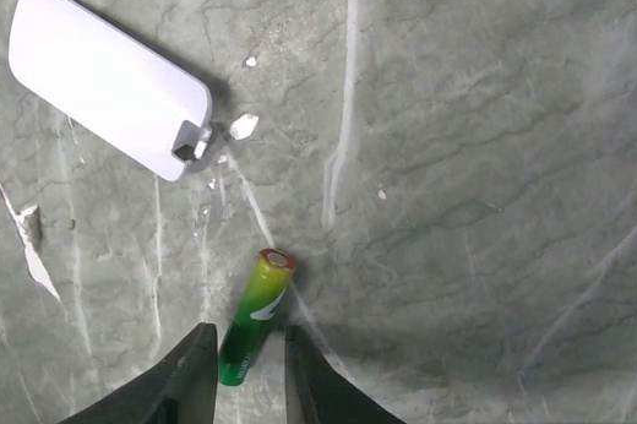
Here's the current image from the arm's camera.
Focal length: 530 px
(1) If I'm looking through this camera, how far away is the green battery at pixel column 276, row 264?
Solution: 13.7 centimeters.
(2) How wide must the gripper open to fit around the green battery at pixel column 276, row 264?
Solution: 1.1 centimeters, roughly.
